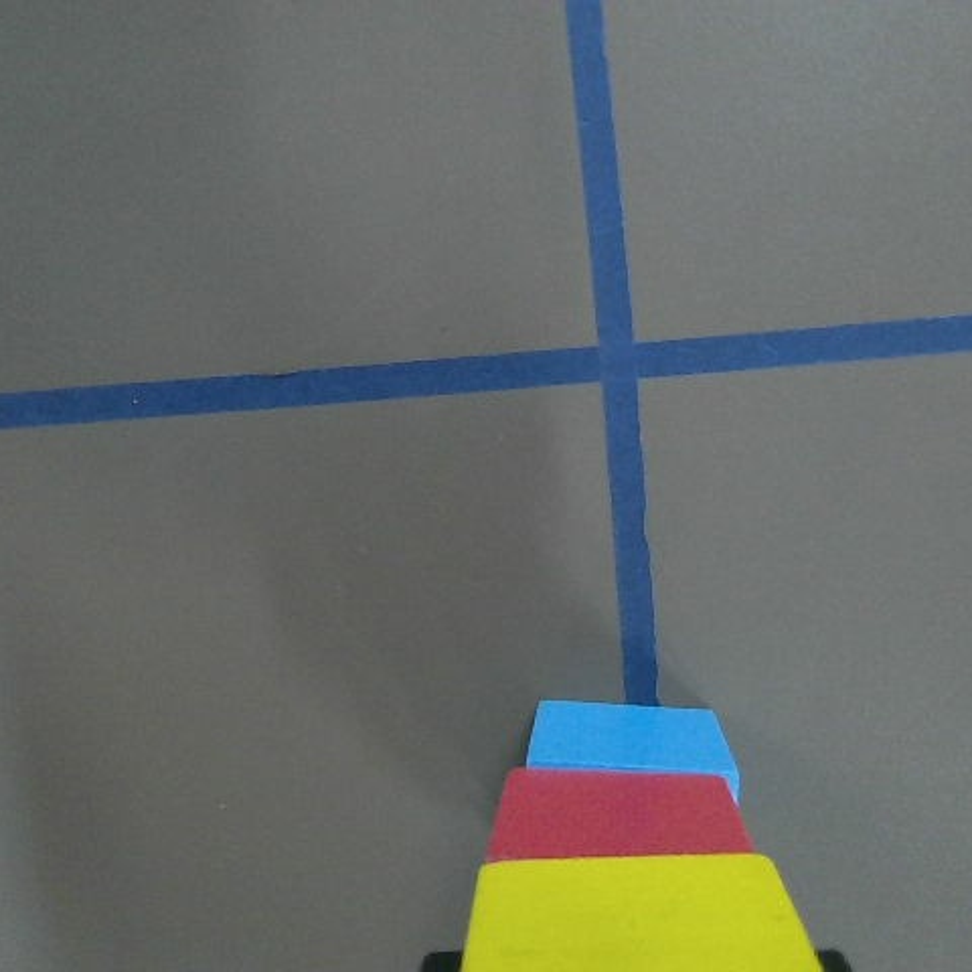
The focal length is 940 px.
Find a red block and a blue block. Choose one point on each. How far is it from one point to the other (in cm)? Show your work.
Red block: pixel (555, 811), depth ≈ 19.4 cm
Blue block: pixel (578, 734), depth ≈ 24.0 cm
Difference in the image plane ≈ 0.6 cm
Depth difference = 24.0 - 19.4 = 4.6 cm
Distance = √(difference in the image plane² + depth difference²) = √(0.6² + 4.6²) = 4.6 cm
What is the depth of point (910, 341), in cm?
26.0
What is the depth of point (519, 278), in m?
0.262
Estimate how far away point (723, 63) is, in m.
0.257
